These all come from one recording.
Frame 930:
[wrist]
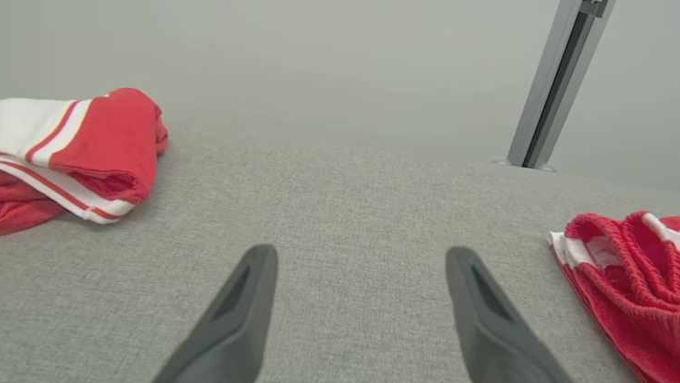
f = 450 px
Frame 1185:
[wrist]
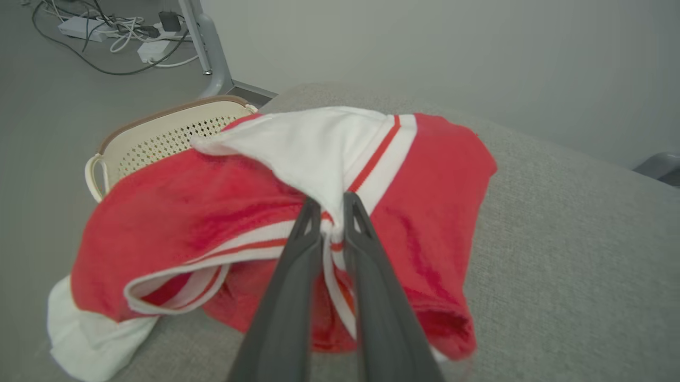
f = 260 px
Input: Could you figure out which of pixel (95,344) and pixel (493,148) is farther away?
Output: pixel (493,148)
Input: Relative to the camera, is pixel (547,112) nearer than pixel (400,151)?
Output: no
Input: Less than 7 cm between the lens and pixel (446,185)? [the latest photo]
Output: no
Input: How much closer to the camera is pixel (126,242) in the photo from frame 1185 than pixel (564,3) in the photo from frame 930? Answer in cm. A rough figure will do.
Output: 45
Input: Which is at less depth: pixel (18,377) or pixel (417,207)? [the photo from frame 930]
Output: pixel (18,377)
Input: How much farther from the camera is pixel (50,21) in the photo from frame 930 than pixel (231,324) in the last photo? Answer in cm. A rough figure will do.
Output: 54
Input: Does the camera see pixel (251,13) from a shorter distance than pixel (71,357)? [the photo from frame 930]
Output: no
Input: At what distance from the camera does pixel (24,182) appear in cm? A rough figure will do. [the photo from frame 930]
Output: 26
